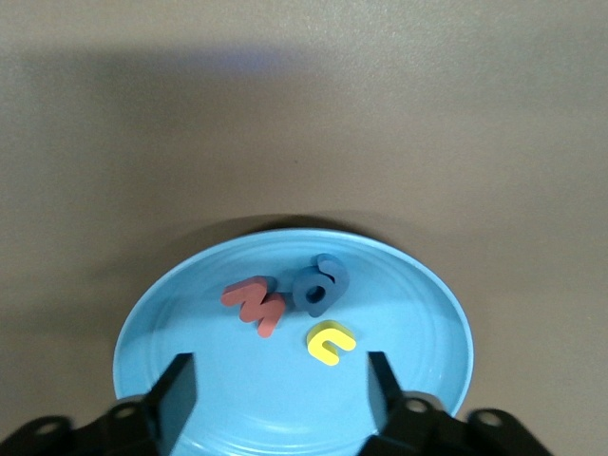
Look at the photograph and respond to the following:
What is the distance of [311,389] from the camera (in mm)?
233

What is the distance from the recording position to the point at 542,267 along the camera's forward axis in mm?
211

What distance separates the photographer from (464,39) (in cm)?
15.9

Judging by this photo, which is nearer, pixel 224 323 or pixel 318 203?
pixel 318 203

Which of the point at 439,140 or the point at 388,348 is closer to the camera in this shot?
the point at 439,140

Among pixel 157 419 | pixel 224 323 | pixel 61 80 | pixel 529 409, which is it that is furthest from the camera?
pixel 529 409

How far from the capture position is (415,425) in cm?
10.1

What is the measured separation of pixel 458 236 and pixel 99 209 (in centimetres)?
18.6

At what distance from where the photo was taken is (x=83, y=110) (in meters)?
0.161

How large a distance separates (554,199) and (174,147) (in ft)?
0.642

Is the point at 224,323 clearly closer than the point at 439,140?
No

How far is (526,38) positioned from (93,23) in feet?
0.604

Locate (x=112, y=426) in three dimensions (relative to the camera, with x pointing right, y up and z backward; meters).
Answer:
(-0.054, -0.055, -0.102)

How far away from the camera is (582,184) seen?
0.191m

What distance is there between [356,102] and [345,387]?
0.564 feet

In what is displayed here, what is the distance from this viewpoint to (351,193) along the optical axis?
18.5cm

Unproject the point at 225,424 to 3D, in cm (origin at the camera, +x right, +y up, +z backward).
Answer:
(-5.2, -12.6, -23.7)

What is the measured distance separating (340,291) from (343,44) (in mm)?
122

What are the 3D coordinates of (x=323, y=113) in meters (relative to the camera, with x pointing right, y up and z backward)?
(0.008, 0.053, -0.168)

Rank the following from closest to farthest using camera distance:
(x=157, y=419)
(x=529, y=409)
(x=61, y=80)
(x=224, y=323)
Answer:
(x=157, y=419)
(x=61, y=80)
(x=224, y=323)
(x=529, y=409)

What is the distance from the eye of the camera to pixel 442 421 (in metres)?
0.107

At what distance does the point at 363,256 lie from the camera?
7.50 inches

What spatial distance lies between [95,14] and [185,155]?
2.53 inches

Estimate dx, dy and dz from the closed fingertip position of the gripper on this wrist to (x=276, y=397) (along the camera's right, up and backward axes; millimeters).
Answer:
(-8, -48, -70)

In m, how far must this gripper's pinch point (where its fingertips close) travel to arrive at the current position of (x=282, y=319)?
0.047

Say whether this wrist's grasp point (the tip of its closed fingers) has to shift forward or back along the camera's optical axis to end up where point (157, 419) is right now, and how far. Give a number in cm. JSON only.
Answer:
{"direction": "back", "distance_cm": 4.8}

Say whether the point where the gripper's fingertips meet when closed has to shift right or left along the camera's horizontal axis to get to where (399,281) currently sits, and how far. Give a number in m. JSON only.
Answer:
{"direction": "right", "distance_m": 0.062}
